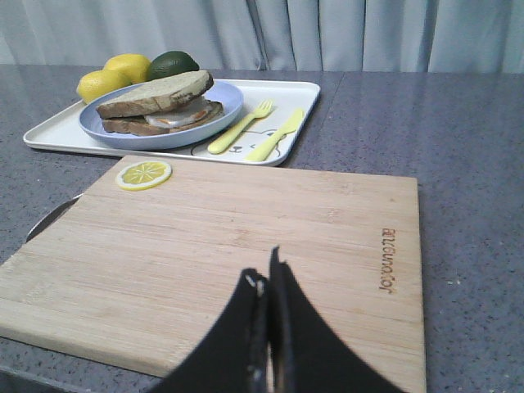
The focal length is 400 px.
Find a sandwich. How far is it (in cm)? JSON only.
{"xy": [164, 106], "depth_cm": 48.8}
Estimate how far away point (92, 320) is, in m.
0.282
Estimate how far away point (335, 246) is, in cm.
32.3
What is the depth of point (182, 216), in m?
0.374
